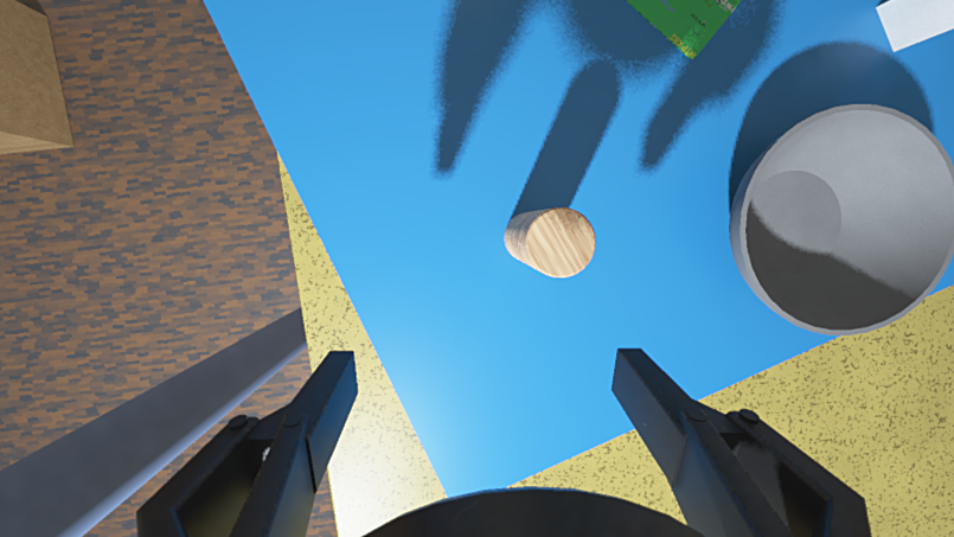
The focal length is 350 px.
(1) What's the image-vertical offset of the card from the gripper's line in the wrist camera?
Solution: Up by 6.6 in
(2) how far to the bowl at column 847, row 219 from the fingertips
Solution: 10.0 in
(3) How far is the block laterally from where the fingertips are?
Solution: Right by 9.9 in
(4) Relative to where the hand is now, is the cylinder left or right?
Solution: Right
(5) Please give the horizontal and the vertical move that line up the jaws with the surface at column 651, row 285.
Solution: Right by 4.4 in, up by 0.0 in
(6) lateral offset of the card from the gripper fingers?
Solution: Right by 4.8 in
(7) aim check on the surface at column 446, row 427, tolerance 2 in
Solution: No
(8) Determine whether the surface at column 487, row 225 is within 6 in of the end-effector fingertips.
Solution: Yes
